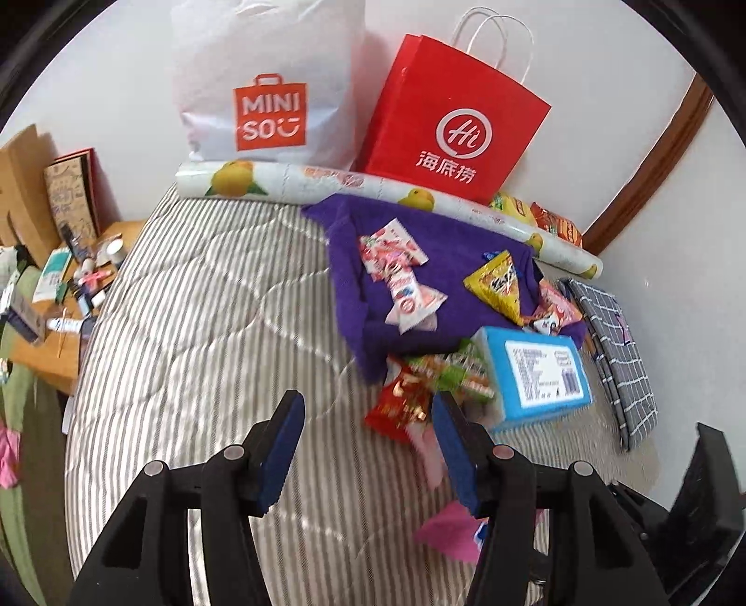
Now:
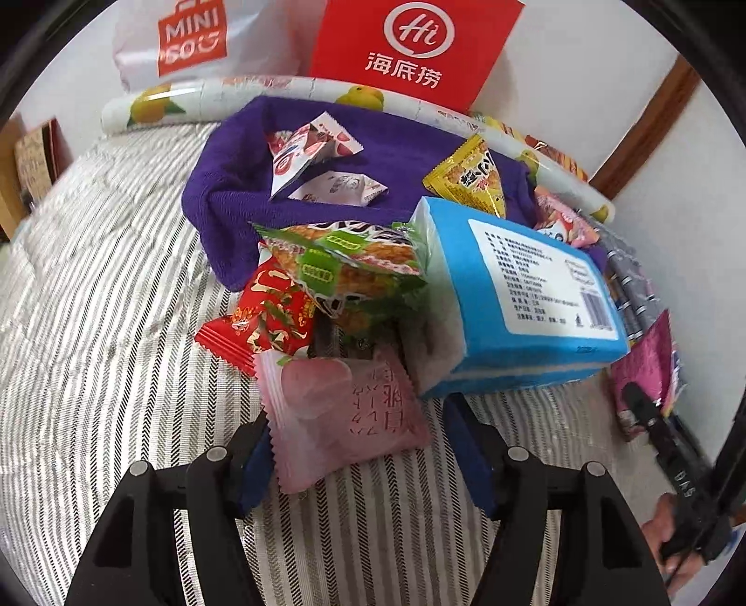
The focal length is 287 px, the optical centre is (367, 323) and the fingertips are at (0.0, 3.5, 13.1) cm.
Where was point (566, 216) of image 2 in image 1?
[559, 308]
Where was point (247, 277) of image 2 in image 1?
[381, 376]
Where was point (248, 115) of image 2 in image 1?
[347, 230]
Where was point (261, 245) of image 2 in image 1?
[393, 358]
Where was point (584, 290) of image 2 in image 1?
[564, 371]
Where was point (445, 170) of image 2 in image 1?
[480, 275]
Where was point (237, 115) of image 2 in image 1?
[336, 227]
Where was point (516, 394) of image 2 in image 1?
[522, 429]
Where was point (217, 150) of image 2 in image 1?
[345, 278]
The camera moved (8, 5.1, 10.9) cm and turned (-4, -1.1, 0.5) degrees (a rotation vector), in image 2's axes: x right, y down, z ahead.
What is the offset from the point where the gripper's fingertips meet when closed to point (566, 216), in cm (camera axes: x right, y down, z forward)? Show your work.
Match in image 1: (559, 308)
Lens distortion: too large to triangulate
Depth by eye ≈ 19.8 cm
Right of the camera ≈ 17.8 cm
Down from the camera ≈ -9.6 cm
From the fingertips = (right, down, depth) - fingertips = (17.8, -9.6, 19.8) - (0.0, 3.5, 13.1) = (17.8, -13.1, 6.7) cm
Would closing now pinch that exact spot? no
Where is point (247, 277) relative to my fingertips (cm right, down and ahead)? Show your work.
Match in image 1: (381, 376)
Lens distortion: small
With the camera's turn undone = (381, 376) rotated by (4, 1.1, -0.5) degrees = (387, 355)
Disparity in x = 387 - 247 = 140 px
Pixels from centre = 387 - 367 = 20 px
Depth = (focal length × move right - pixels from centre × move ahead) / disparity = (287 × 8 - 20 × 10.9) / 140 = (2296 - 218) / 140 = 2078 / 140 = 14.8 cm
Right of the camera ≈ -6.7 cm
Down from the camera ≈ -2.6 cm
From the fingertips = (right, down, depth) - fingertips = (-6.7, -2.6, 14.8) - (0.0, 3.5, 13.1) = (-6.7, -6.1, 1.7) cm
Would closing now pinch that exact spot? no
